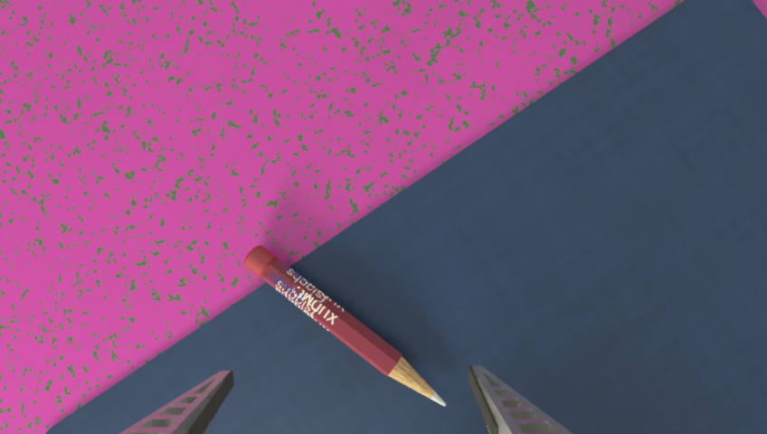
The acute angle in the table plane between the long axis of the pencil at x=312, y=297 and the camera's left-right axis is 36 degrees.
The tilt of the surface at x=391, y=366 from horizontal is 3 degrees.
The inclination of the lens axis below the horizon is 83 degrees.
